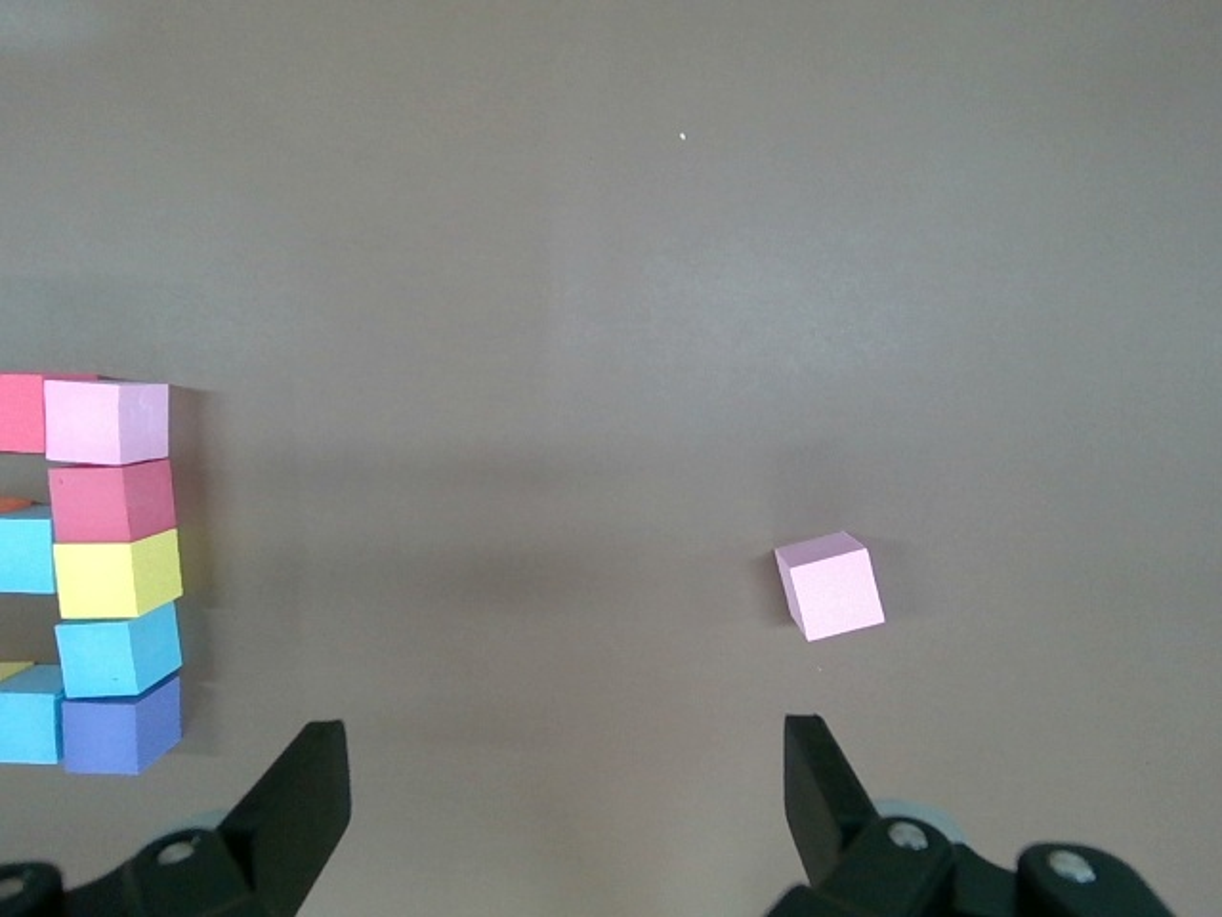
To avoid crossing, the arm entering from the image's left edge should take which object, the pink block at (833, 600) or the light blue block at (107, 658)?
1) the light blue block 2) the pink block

1

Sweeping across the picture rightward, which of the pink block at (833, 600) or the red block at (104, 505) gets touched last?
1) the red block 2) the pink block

2

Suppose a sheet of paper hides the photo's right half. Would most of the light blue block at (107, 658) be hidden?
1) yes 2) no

2

